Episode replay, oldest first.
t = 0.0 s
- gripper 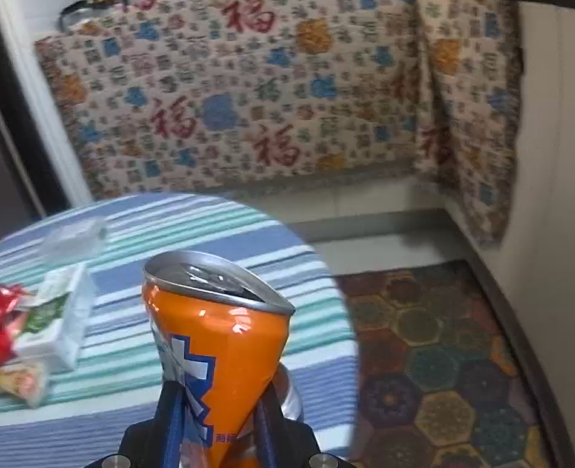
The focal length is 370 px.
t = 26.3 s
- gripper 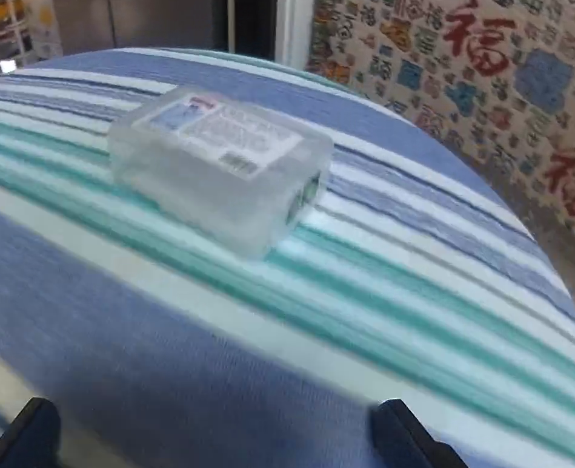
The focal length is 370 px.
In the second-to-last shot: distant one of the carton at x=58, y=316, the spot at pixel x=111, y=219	the spot at pixel x=111, y=219
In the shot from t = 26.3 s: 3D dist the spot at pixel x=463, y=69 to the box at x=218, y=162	56.0 cm
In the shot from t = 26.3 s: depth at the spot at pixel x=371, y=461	9.3 cm
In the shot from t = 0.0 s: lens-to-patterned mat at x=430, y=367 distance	73.1 cm
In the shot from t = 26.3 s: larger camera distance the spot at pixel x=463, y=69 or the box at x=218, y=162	the spot at pixel x=463, y=69
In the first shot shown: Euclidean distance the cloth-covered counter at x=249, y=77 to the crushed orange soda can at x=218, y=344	84.3 cm
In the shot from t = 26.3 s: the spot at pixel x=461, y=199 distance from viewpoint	18.6 cm
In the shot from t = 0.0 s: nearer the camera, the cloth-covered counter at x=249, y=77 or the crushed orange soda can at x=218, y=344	the crushed orange soda can
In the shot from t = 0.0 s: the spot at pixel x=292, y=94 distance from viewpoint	86.1 cm
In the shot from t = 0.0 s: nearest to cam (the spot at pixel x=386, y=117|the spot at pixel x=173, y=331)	the spot at pixel x=173, y=331
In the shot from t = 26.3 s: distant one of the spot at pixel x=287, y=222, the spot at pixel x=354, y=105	the spot at pixel x=354, y=105
